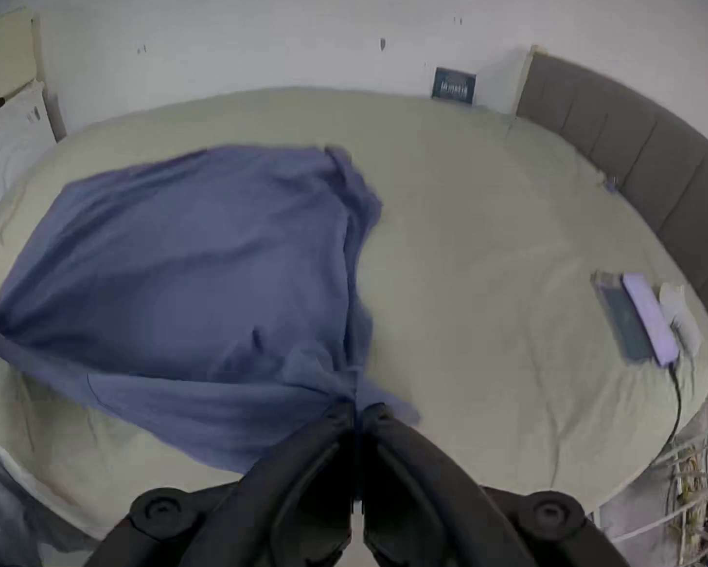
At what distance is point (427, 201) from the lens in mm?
363

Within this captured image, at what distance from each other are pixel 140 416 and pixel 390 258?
0.918 feet

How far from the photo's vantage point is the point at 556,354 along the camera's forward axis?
0.761 ft

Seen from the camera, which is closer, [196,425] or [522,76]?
[196,425]

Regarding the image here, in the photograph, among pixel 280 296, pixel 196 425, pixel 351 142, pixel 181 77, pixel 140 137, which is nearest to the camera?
pixel 196 425

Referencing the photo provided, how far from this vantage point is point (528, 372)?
0.726 feet

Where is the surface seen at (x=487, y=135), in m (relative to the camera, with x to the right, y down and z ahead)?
(0.335, -0.374, 0.579)

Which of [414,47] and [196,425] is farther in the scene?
[414,47]

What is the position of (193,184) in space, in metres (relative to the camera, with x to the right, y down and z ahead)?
(-0.228, -0.138, 0.335)

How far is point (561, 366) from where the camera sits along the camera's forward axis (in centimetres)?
22.3

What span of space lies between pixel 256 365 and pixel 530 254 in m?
0.341

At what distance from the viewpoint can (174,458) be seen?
0.153 m

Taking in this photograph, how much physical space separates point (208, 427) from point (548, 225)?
48.8 cm

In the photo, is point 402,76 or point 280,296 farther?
point 402,76

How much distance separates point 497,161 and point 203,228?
0.529m

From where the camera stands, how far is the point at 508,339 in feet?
0.792

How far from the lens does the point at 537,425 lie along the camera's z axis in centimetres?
19.0

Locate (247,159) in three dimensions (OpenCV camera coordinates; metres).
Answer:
(-0.153, -0.175, 0.351)

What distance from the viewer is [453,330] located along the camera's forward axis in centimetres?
24.7

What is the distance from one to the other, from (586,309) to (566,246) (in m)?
0.111

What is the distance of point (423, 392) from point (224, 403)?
0.501ft

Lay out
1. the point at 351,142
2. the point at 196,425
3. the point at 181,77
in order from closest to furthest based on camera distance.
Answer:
the point at 196,425, the point at 351,142, the point at 181,77

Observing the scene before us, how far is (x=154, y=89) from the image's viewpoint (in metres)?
0.762
